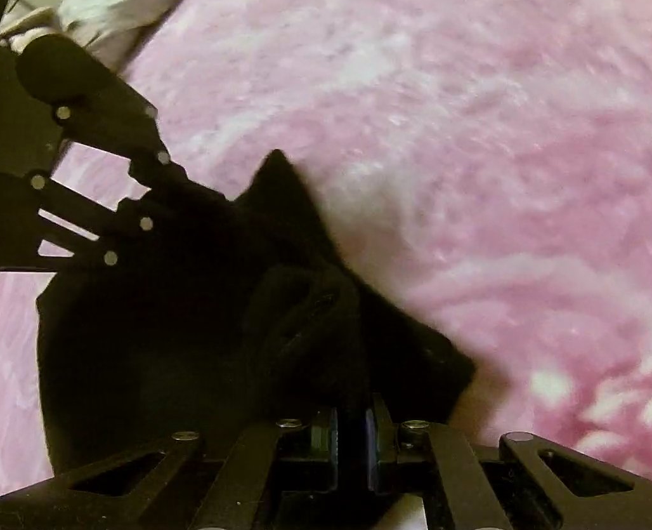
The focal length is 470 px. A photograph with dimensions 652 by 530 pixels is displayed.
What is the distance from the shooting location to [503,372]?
19.0cm

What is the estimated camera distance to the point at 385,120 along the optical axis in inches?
11.71

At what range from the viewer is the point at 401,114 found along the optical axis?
0.293 m

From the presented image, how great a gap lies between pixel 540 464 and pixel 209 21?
2.084 ft

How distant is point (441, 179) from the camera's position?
253mm

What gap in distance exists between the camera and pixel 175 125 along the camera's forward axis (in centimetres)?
48.0

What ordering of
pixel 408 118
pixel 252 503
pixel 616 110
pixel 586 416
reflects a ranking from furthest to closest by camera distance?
pixel 408 118
pixel 616 110
pixel 586 416
pixel 252 503

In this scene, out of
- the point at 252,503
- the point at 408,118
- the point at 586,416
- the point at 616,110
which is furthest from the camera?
the point at 408,118

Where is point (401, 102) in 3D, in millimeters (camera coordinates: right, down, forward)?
(49, -108, 297)

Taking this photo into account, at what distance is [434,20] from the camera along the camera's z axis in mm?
321

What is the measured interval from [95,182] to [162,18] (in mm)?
330

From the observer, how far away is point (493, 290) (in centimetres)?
20.9

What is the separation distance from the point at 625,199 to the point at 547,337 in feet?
0.258

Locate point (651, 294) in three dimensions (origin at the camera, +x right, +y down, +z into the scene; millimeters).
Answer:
(140, 11, 169)

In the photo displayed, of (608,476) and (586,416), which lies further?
(586,416)

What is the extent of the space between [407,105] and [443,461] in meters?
0.258

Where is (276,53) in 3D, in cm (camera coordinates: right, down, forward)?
(-5.0, -20.5, 42.7)

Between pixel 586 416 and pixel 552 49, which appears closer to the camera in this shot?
pixel 586 416

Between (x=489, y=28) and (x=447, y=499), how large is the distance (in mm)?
315

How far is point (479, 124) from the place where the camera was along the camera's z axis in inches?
10.03

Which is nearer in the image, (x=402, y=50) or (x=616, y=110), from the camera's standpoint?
(x=616, y=110)

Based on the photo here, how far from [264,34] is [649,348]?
45.9 centimetres

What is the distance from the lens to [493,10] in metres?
0.293
